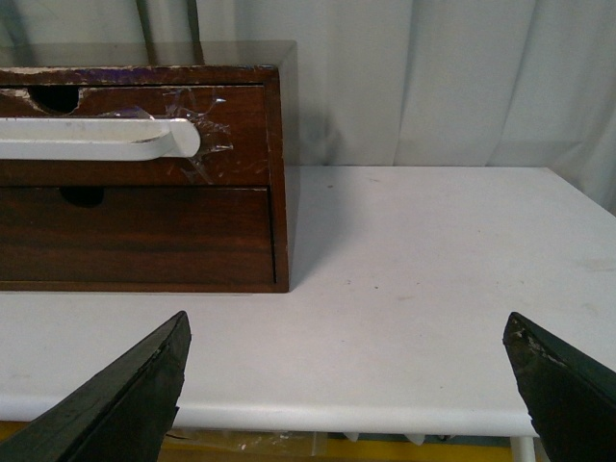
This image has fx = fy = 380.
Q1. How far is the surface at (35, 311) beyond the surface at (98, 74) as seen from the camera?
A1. 3.4 in

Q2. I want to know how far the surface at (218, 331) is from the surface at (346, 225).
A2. 9.2 in

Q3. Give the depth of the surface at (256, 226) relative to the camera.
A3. 13.5 in

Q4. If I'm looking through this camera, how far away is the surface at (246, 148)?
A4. 12.0 in

